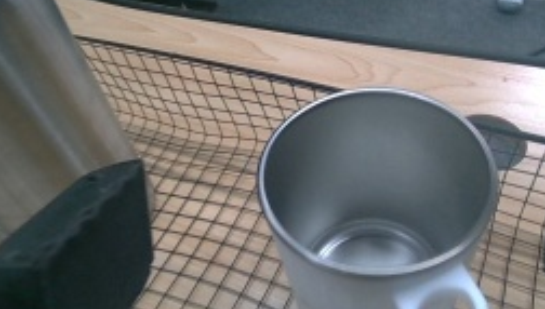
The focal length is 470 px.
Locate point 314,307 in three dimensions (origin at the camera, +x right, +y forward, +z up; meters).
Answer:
(0.017, 0.180, -0.059)

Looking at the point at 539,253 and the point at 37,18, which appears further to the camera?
the point at 539,253

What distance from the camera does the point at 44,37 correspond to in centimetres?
20.2

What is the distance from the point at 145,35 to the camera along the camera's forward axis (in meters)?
0.446

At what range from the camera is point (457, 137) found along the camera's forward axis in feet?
0.604

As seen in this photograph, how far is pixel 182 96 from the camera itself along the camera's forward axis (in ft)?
1.246

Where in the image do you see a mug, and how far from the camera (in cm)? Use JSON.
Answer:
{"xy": [379, 221], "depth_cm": 25.2}

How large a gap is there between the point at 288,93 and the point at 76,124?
0.560 feet

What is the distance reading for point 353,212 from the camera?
0.820ft

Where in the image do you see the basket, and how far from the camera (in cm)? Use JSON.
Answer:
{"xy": [195, 165], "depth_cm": 32.7}

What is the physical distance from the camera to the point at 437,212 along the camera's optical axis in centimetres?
22.0

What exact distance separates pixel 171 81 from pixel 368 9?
1280mm

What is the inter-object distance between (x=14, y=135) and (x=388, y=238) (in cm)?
18.6

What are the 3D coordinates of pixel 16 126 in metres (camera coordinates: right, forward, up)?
(-0.107, 0.206, 0.012)

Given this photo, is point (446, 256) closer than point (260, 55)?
Yes

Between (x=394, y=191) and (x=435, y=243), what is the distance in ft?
0.111

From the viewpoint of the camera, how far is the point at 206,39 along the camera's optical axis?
425mm

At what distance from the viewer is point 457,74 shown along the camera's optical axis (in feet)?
1.123

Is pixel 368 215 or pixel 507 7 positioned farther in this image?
pixel 507 7
